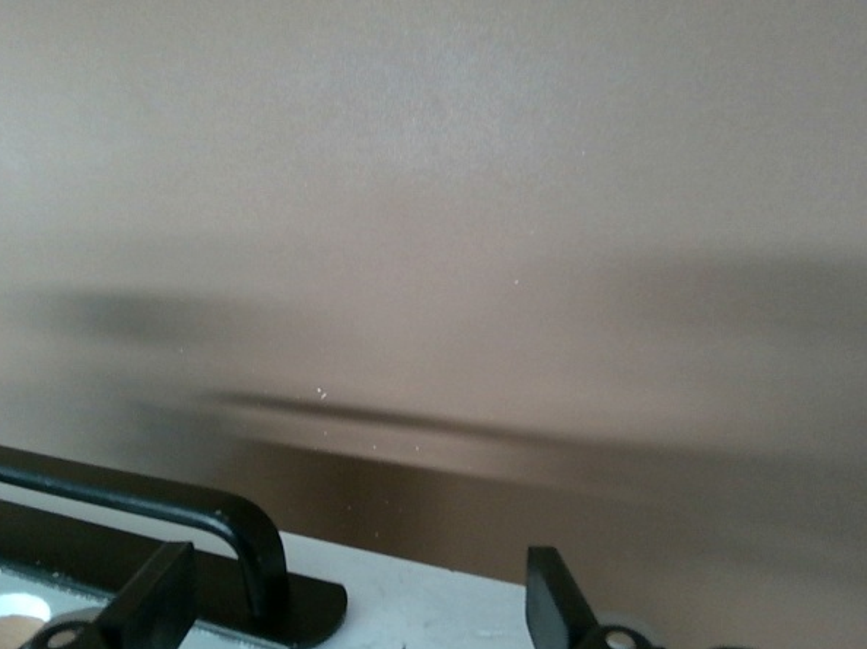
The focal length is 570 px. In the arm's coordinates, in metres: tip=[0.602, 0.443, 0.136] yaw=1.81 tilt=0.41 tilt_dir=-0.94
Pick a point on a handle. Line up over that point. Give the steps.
Handle: pixel (108, 496)
Where the gripper would land: (480, 402)
Offset right in the picture: about -0.101 m
Offset up in the picture: about 0.000 m
Picture right, in the arm's axes = (cos(yaw), sin(yaw)) = (cos(1.81), sin(1.81)) = (-0.237, 0.972)
Picture up, in the arm's axes = (-sin(yaw), cos(yaw)) = (-0.972, -0.237)
Move = offset right * picture right + offset up * picture up = -0.101 * (-0.237, 0.972) + 0.000 * (-0.972, -0.237) = (0.024, -0.098) m
Goal = tip + move = (0.602, 0.443) + (0.024, -0.098) = (0.626, 0.345) m
Length of the move = sqrt(0.024^2 + (-0.098)^2) = 0.101 m
Lined up to begin with (within 0.02 m)? 0.101 >= 0.02, so no
